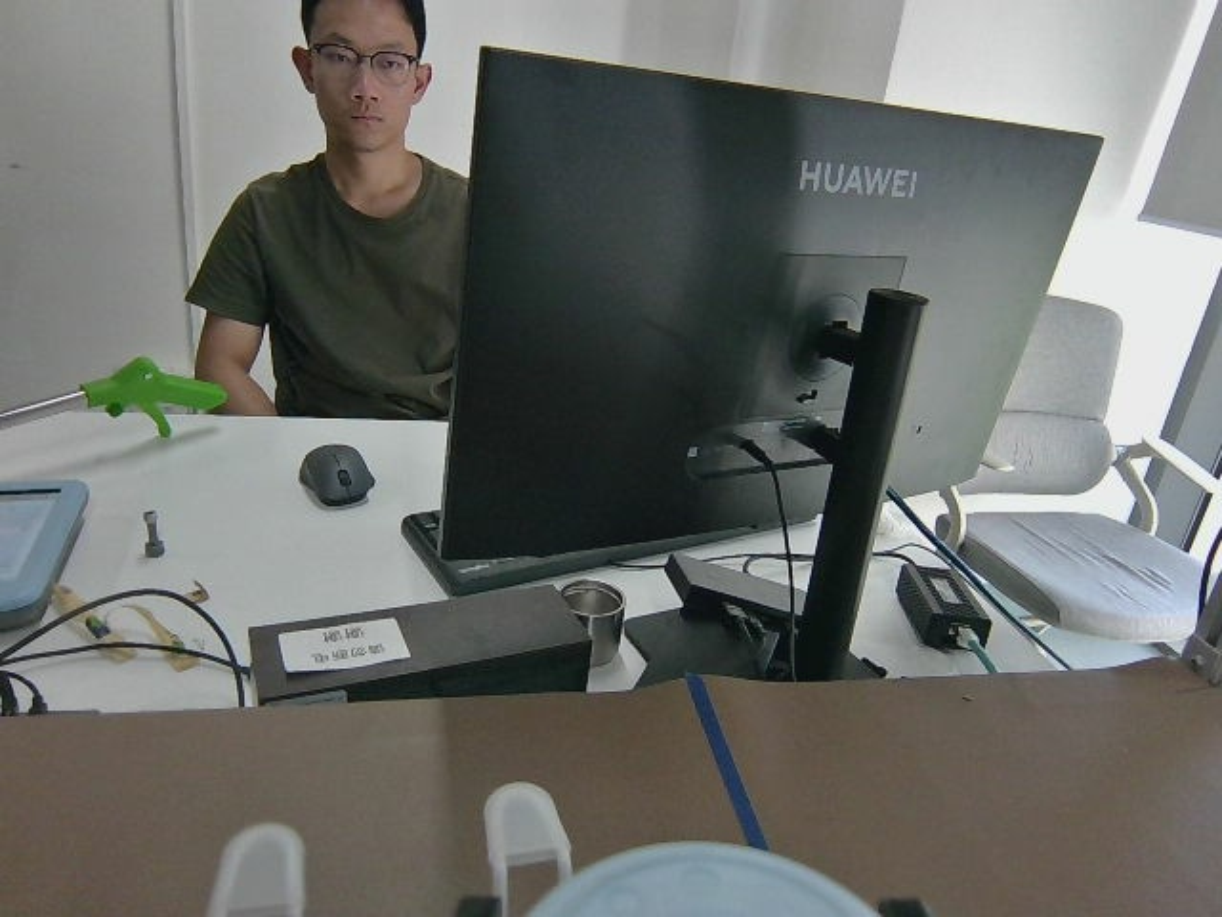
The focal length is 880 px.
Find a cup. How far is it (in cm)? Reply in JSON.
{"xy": [596, 602], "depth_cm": 74.3}
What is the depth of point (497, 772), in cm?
45.9
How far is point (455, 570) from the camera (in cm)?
80.0
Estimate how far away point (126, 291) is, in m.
2.146
